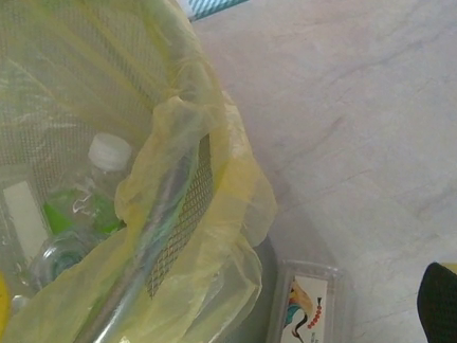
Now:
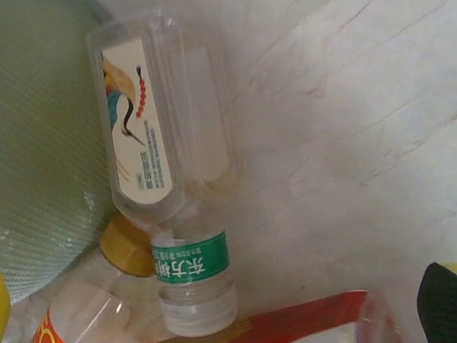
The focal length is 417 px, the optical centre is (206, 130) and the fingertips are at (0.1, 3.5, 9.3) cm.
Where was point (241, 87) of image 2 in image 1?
[356, 333]
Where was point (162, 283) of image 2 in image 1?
out of view
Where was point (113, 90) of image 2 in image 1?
[295, 303]
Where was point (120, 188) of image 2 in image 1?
out of view
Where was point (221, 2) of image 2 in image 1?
[356, 273]
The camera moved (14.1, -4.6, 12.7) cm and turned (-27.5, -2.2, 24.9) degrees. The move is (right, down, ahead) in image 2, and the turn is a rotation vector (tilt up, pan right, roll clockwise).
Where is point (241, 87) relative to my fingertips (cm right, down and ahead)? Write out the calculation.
In image 1: (356, 333)
Lens distortion: small
Without the rotation = (356, 333) rotated by (27.5, 2.2, -24.9) degrees = (389, 47)
Shift in x = 389 − 241 = 148 px
Pixels from centre = 389 − 206 = 183 px
Depth = (focal length × move right − pixels from centre × move ahead) / shift = (417 × 14.1 − 183 × 12.7) / 148 = (5879.7 − 2324.1) / 148 = 3555.6 / 148 = 24.0 cm
Right of the camera = (x − centre x) × depth / focal length = (241 − 206) × 24.0 / 417 = 2.0 cm
Down from the camera = (y − centre y) × depth / focal length = (87 − 130) × 24.0 / 417 = -2.5 cm
From the fingertips = (right, down, depth) − fingertips = (2.0, -2.5, 24.0) − (0.1, 3.5, 9.3) = (1.9, -6.0, 14.7) cm
Would closing now pinch that exact spot? no
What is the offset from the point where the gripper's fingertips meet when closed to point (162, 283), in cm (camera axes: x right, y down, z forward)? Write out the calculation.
In image 1: out of view, so can't triangulate
Depth ≈ 21.5 cm
Right of the camera = (x − centre x) × depth / focal length = (162 − 206) × 21.5 / 417 = -2.3 cm
Down from the camera = (y − centre y) × depth / focal length = (283 − 130) × 21.5 / 417 = 7.9 cm
From the fingertips = (right, down, depth) − fingertips = (-2.3, 7.9, 21.5) − (0.1, 3.5, 9.3) = (-2.4, 4.4, 12.2) cm
Would closing now pinch that exact spot? no
